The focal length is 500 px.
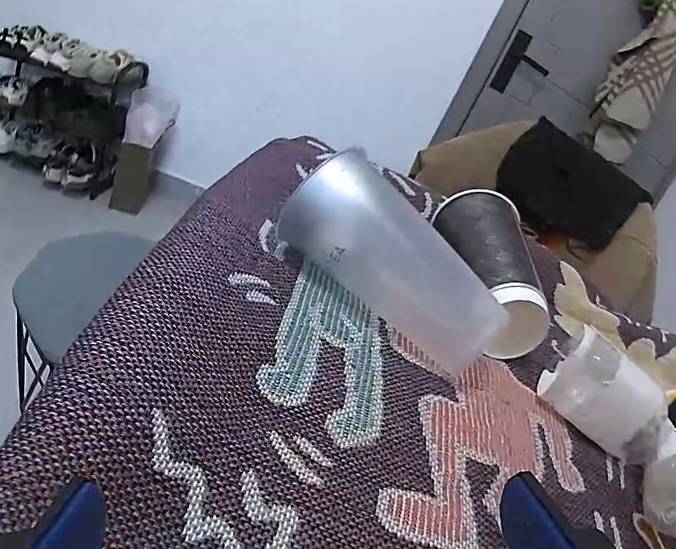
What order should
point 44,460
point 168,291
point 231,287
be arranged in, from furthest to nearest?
point 231,287 > point 168,291 > point 44,460

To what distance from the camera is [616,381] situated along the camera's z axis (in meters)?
0.307

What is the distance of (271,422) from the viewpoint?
0.223 metres

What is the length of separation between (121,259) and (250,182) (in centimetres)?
50.9

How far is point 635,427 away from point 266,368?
265mm

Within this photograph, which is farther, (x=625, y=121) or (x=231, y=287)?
(x=625, y=121)

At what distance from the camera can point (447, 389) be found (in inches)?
12.10

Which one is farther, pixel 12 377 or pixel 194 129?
pixel 194 129

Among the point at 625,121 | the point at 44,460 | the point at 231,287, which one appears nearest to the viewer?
the point at 44,460

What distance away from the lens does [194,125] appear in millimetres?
1751

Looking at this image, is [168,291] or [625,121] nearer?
[168,291]

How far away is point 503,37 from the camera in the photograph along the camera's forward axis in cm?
148.8

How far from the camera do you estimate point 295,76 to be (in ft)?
5.376

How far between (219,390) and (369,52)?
5.217 feet

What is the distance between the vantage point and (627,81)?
1368 mm

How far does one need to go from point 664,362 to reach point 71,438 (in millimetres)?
623

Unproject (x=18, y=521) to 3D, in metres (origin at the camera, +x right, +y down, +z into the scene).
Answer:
(-0.097, 0.073, 0.114)

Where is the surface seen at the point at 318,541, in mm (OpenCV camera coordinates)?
(-7, 107, 180)

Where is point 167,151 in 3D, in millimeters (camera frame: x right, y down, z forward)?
(-647, -491, 1809)

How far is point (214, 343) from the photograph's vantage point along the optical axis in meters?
0.234

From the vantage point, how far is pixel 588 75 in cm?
149.5

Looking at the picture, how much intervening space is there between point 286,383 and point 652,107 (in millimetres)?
1686

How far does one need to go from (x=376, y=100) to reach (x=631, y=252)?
1.051 m
